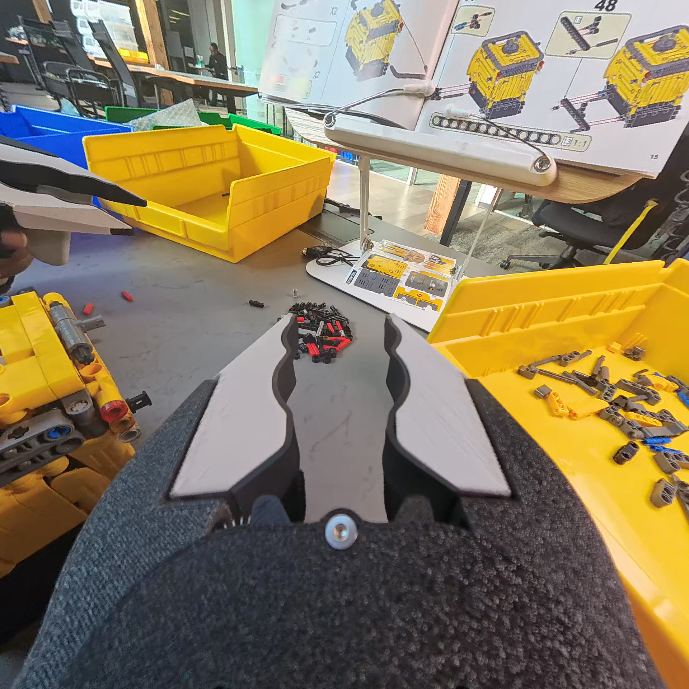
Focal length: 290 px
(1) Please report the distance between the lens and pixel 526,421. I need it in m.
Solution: 0.238 metres
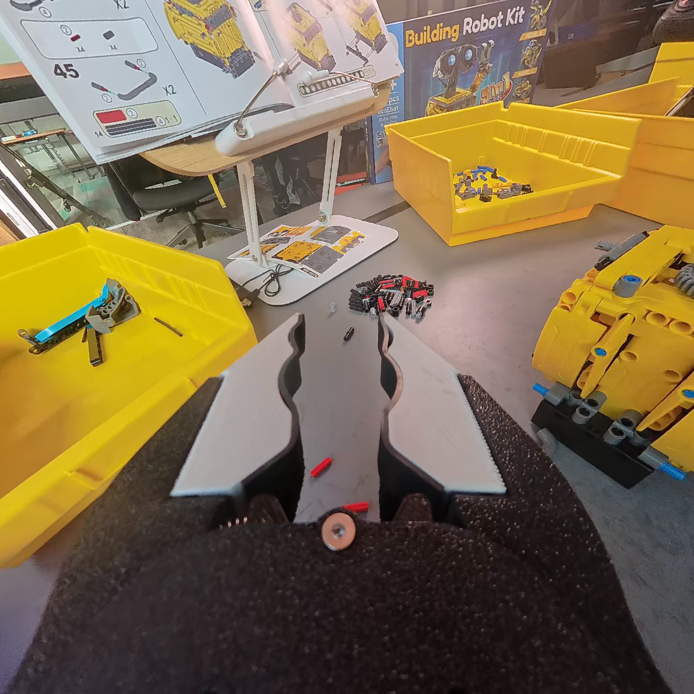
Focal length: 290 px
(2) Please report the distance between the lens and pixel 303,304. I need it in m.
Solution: 0.339 metres
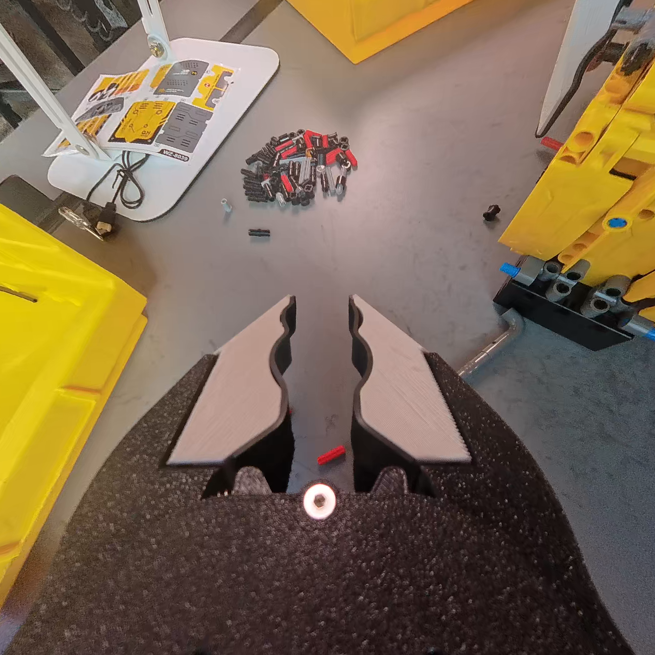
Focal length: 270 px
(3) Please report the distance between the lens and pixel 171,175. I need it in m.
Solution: 0.244 metres
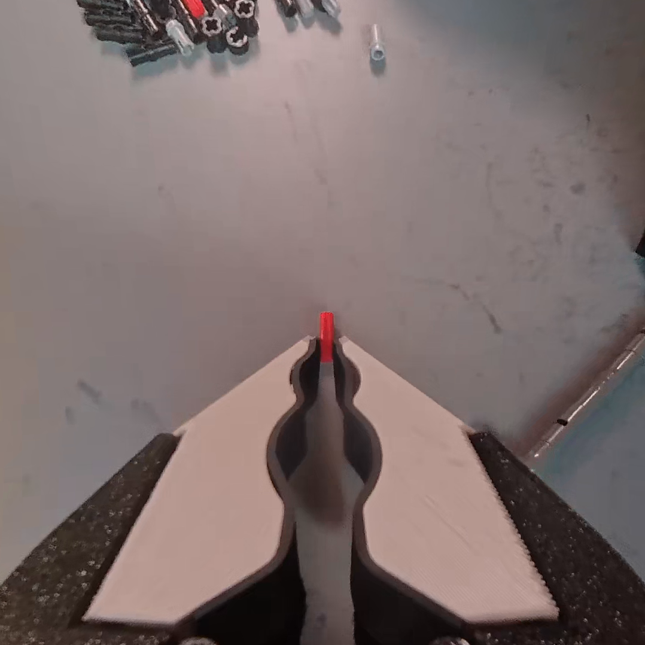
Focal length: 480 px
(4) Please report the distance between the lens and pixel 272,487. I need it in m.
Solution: 0.081 metres
